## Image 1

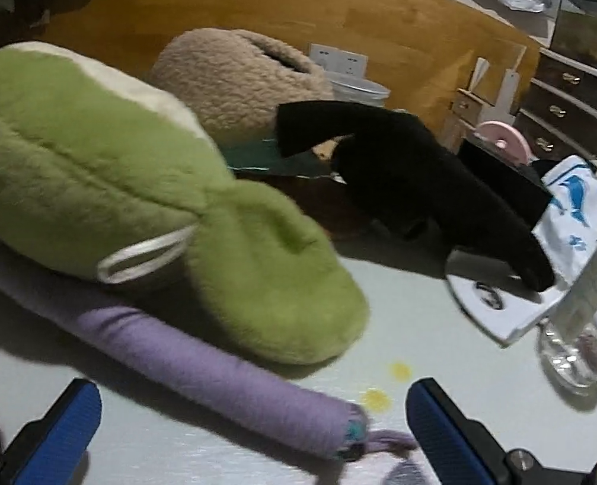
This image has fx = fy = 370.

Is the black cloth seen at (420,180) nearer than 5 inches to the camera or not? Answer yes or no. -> No.
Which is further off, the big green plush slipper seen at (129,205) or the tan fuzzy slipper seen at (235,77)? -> tan fuzzy slipper
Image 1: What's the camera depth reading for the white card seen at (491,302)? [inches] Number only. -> 9.8
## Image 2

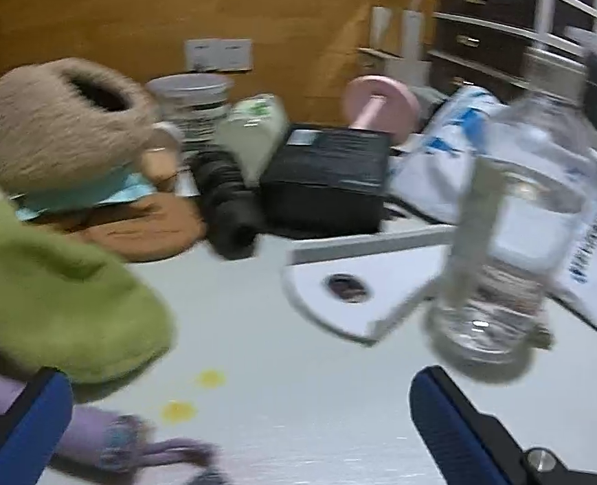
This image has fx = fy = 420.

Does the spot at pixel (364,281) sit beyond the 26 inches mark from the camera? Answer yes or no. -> No.
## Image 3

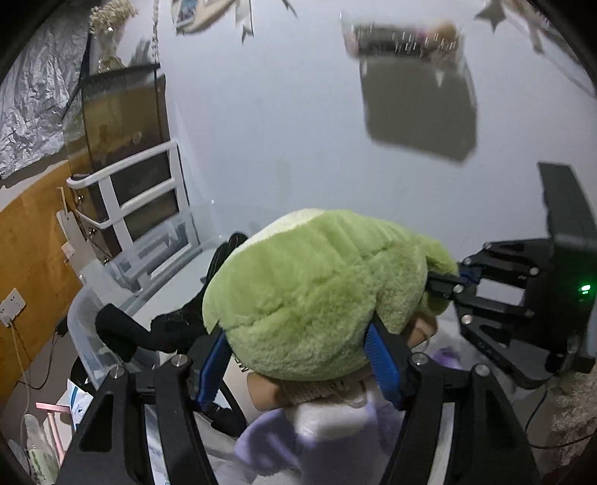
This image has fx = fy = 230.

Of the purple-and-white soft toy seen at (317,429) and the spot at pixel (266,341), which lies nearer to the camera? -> spot at pixel (266,341)
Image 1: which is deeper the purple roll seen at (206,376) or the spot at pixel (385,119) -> spot at pixel (385,119)
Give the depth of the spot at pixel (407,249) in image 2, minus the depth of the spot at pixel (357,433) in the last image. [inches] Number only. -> 6.9
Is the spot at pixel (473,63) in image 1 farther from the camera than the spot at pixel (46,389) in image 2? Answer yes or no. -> Yes.
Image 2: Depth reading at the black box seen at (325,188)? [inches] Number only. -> 12.1
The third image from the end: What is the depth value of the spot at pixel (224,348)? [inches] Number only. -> 6.9
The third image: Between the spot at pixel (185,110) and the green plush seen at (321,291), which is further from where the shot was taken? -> spot at pixel (185,110)
